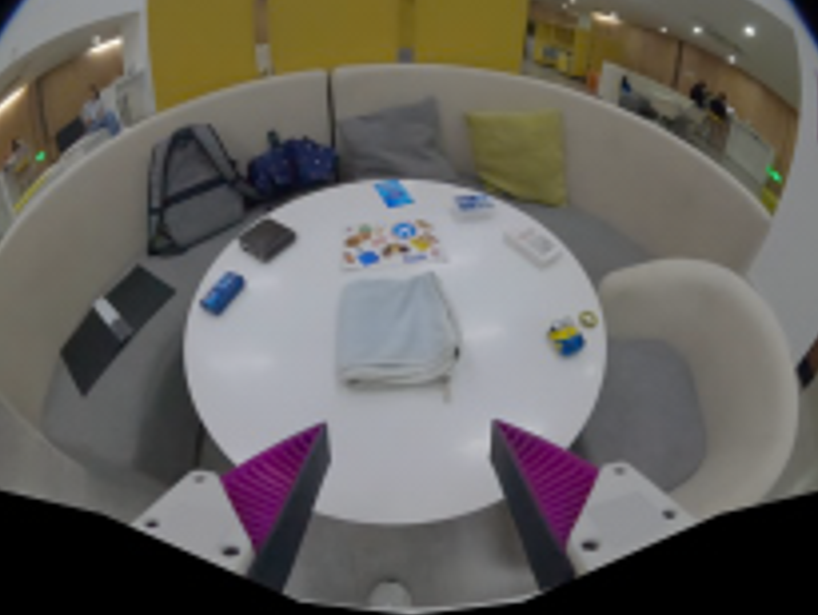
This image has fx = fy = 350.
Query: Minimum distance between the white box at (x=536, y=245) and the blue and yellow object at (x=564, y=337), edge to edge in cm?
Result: about 16.1 cm
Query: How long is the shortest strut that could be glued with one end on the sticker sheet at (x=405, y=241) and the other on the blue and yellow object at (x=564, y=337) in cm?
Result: about 26.6 cm
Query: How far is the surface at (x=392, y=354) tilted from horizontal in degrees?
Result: about 2 degrees
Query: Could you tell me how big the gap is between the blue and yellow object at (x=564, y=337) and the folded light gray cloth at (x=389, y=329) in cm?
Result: about 16.9 cm
